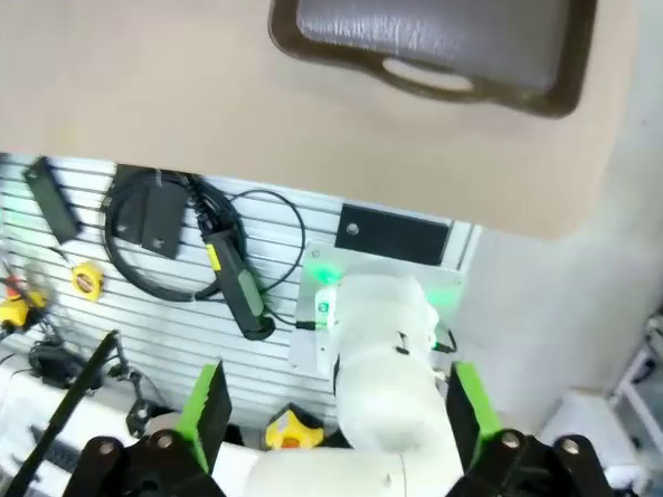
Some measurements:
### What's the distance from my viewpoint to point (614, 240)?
~135.1 centimetres

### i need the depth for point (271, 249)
~58.4 centimetres

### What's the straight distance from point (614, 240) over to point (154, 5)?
~167.2 centimetres

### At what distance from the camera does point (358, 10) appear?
~31.9 centimetres

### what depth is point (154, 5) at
~32.2 centimetres

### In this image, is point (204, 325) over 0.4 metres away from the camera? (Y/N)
Y

